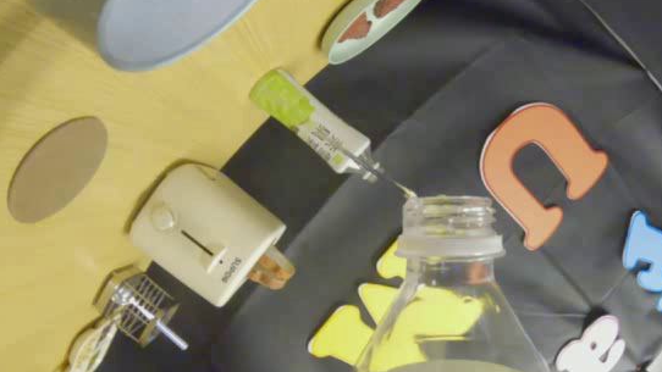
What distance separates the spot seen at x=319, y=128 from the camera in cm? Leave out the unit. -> 50.1
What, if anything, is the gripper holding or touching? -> No gripper fingers can be seen, so it isn't clear whether the clear bottle at the bottom edge is being held.
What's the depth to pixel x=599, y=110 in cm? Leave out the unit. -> 74.9
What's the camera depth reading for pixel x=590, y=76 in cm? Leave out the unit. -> 73.5
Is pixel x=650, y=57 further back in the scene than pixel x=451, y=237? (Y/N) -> Y
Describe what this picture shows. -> A tilted view of a wooden surface and a black cloth with a cream toaster, a green-and-white bottle, colourful letter shapes and, close to the camera, an open clear plastic bottle.
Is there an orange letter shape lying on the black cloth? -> Yes, an orange letter shape is lying on the black cloth.
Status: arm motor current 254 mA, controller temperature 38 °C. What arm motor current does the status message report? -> 254 mA
